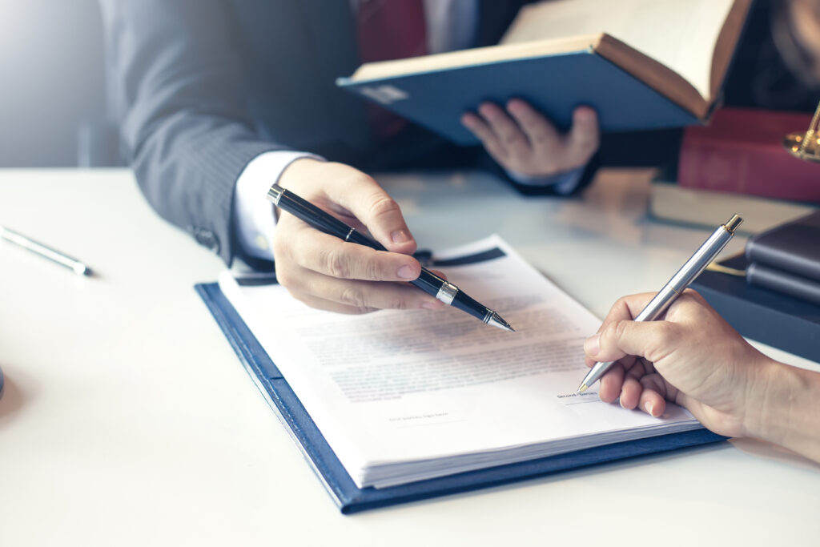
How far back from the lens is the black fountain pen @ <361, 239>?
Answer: 58.8 centimetres
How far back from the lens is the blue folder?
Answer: 48.6 centimetres
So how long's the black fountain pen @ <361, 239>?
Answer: 16.1 centimetres
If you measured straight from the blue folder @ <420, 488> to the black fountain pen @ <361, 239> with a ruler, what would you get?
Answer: 16.3 centimetres
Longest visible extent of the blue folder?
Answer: 27.8 centimetres
